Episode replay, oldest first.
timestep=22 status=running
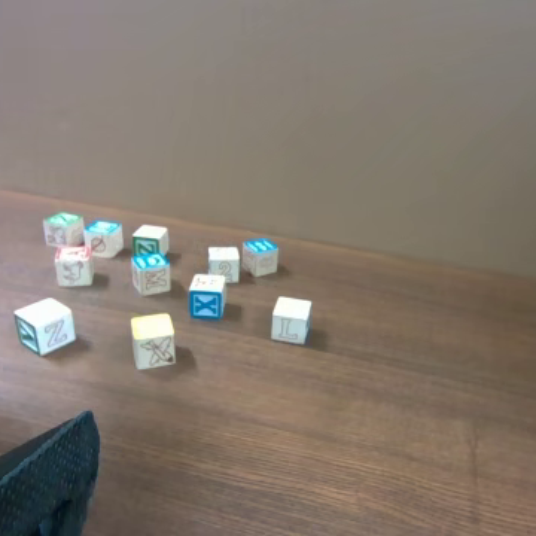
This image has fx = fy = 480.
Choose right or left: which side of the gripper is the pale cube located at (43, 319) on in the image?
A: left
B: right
A

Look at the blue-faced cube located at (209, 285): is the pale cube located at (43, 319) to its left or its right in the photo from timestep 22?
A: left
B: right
A

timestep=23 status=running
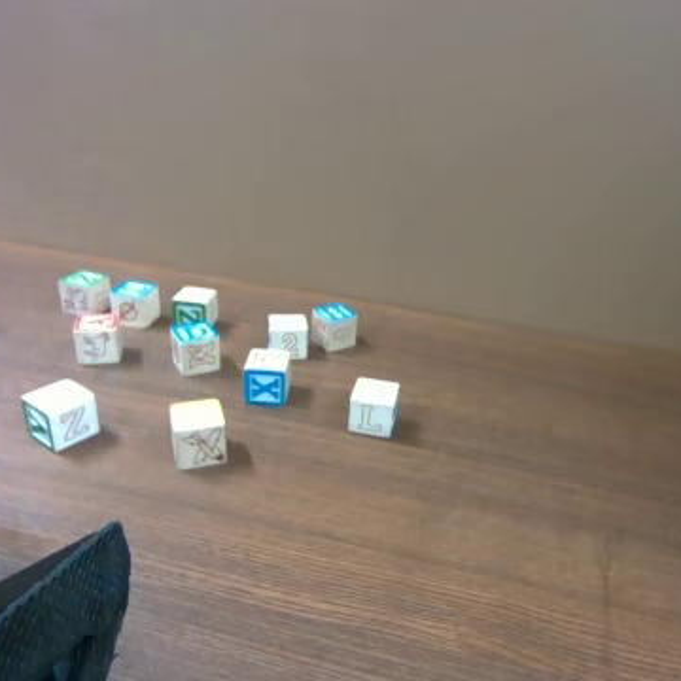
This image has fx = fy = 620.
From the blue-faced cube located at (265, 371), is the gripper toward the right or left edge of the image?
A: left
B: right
B

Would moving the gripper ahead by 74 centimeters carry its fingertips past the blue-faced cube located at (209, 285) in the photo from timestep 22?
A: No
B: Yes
B

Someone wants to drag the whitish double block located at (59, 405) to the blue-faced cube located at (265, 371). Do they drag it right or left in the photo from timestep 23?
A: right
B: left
A

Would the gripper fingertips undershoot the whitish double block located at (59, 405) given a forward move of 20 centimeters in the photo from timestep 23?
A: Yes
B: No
A

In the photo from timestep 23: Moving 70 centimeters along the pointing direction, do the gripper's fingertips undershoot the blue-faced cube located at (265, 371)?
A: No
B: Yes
A

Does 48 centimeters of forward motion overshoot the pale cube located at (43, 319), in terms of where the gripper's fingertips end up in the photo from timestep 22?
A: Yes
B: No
A

